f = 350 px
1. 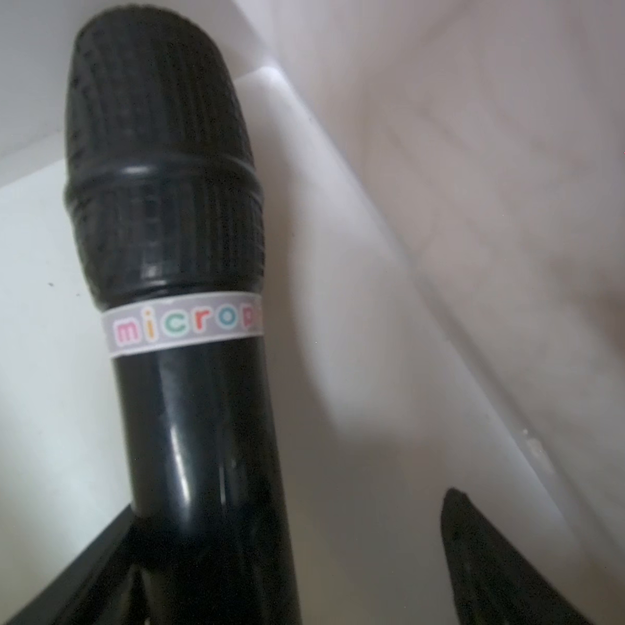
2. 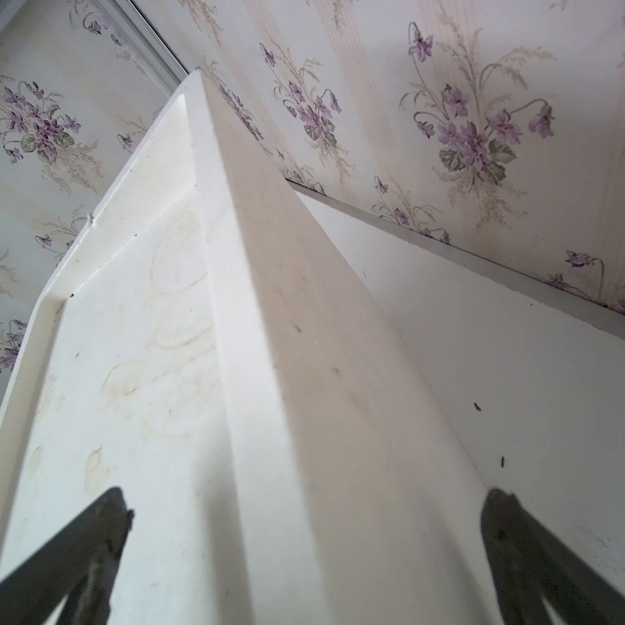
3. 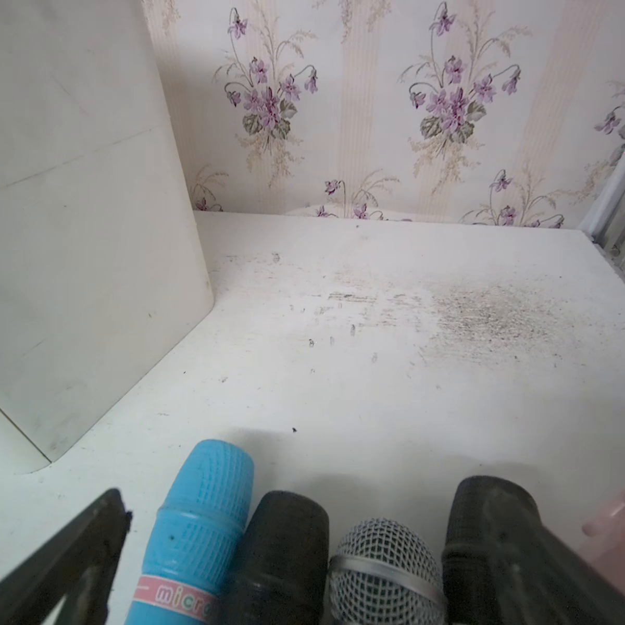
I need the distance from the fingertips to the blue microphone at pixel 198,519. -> It measures 9.5 cm.
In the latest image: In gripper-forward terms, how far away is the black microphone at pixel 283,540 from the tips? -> 3.7 cm ahead.
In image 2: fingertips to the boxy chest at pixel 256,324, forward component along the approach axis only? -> Roughly 1.0 cm ahead of the tips.
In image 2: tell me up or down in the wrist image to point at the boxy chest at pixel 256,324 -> Camera frame says up.
